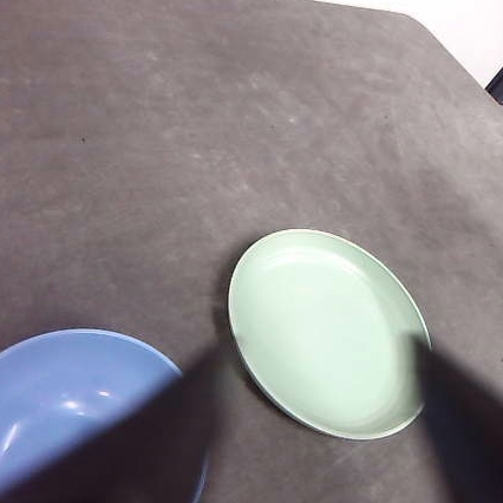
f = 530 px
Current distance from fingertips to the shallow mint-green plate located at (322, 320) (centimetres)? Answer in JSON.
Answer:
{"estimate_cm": 36.5}
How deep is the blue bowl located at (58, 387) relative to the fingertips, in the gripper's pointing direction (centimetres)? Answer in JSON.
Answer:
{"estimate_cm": 16.7}
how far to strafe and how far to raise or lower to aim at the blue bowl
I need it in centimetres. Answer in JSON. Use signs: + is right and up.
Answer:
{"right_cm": -16.2, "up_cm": -14.0}
